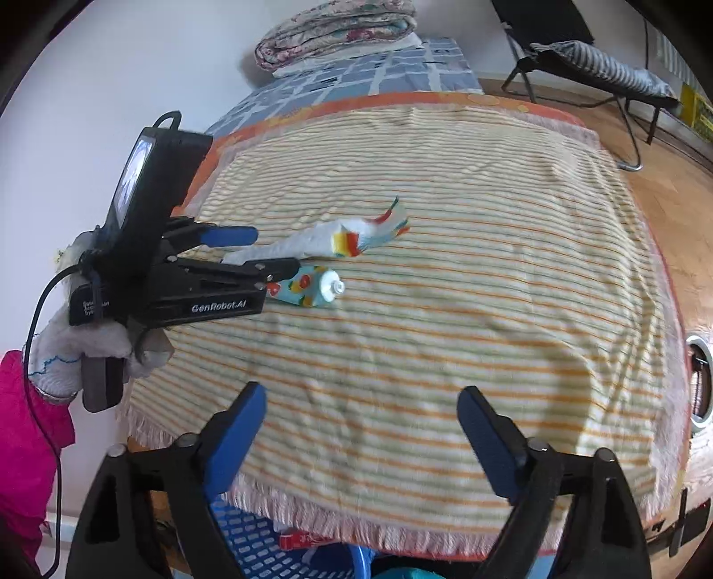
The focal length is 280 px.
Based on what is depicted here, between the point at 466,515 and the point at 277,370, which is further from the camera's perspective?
the point at 277,370

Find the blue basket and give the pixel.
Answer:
(254, 548)

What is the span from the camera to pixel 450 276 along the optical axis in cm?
20.0

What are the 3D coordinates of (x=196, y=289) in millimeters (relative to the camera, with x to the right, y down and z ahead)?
(-87, -11, 130)

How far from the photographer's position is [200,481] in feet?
0.18

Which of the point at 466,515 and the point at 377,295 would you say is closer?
the point at 466,515

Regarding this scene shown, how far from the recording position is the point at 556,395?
0.461 feet

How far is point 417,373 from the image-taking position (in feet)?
0.57

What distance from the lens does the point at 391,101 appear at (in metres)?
0.39

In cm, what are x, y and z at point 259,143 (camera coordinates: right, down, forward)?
(-17.2, -28.9, 39.0)

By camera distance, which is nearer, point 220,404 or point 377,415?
point 377,415

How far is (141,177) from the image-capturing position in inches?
3.23

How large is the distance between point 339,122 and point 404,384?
1.259 ft

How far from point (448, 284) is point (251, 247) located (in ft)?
0.62

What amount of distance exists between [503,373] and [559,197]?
0.642 feet

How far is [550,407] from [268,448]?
199 mm

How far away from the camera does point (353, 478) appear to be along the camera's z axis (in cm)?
15.5

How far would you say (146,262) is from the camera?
106mm
